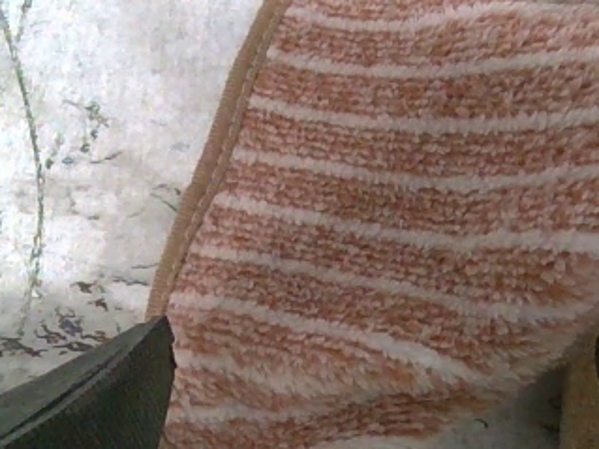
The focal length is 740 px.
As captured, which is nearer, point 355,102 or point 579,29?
point 579,29

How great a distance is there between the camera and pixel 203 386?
0.17 m

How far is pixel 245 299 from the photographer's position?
0.17 metres

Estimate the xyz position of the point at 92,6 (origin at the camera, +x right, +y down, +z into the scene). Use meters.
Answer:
(-0.054, -0.058, 0.208)

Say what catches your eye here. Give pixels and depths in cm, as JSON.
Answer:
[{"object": "fuzzy pink-and-brown striped cloth", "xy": [543, 136], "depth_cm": 14.9}]

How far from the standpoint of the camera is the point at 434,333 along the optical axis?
6.08 inches

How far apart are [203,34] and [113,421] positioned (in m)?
0.12

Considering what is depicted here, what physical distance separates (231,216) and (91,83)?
0.06m

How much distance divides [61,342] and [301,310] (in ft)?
0.20

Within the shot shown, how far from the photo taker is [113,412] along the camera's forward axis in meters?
0.12

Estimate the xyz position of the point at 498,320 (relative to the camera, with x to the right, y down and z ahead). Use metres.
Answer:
(0.041, 0.020, 0.148)

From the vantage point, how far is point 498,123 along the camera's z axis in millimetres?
156

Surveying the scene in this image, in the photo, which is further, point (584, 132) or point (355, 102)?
point (355, 102)

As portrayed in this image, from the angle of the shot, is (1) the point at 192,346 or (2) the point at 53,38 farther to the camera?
(2) the point at 53,38

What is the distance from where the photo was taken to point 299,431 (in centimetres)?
16.1

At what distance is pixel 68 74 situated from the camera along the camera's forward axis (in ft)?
0.67

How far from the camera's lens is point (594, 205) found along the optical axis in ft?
0.45

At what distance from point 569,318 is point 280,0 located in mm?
109
